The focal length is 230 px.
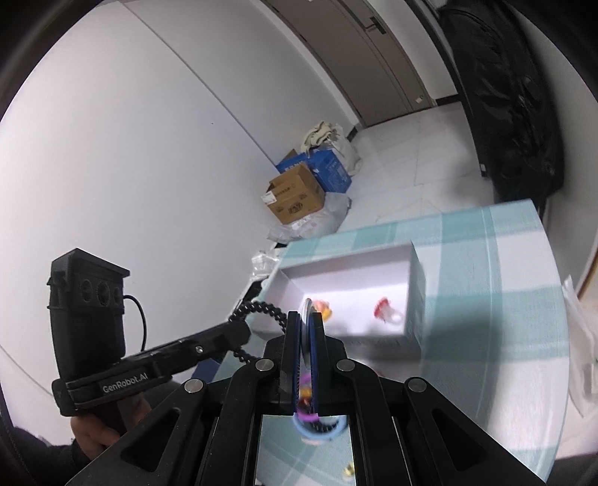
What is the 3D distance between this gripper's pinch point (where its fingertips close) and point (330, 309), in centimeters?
16.8

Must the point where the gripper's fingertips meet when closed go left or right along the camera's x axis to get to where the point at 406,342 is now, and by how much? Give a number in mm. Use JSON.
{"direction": "right", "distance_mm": 76}

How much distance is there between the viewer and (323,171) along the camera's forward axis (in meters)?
1.275

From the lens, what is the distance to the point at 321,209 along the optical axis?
118.4 centimetres

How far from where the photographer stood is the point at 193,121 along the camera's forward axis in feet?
3.145

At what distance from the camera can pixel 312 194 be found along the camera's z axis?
1.135m

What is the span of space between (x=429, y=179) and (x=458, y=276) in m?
1.039

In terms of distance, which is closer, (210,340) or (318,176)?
(210,340)

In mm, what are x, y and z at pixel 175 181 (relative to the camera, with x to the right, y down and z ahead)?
(-609, -366, 920)

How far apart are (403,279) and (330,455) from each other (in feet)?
0.667

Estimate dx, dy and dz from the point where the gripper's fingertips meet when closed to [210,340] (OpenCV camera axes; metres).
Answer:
(-0.064, 0.018, 0.009)

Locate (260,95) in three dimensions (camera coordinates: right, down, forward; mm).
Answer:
(-311, -1143, 1297)

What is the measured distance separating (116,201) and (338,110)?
2185mm

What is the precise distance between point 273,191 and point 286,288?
0.941 meters

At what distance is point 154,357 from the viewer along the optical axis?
103 mm

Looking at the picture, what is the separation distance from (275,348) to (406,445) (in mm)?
66

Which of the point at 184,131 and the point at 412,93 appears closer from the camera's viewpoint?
the point at 184,131

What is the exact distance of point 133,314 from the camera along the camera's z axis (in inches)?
29.45

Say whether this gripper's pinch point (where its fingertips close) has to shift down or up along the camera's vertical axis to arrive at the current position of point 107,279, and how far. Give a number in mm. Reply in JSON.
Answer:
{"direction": "up", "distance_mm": 20}

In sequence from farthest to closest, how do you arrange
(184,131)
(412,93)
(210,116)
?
(412,93) > (210,116) > (184,131)

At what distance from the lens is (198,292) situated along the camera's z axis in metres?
0.995

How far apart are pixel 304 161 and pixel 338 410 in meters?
1.325

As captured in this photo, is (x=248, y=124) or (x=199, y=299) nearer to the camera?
(x=199, y=299)

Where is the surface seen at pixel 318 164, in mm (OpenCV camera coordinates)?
(77, -554, 1273)

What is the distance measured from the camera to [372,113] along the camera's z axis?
2.023 meters

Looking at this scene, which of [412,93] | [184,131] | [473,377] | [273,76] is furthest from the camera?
[412,93]

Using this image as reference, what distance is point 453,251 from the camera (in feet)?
0.766
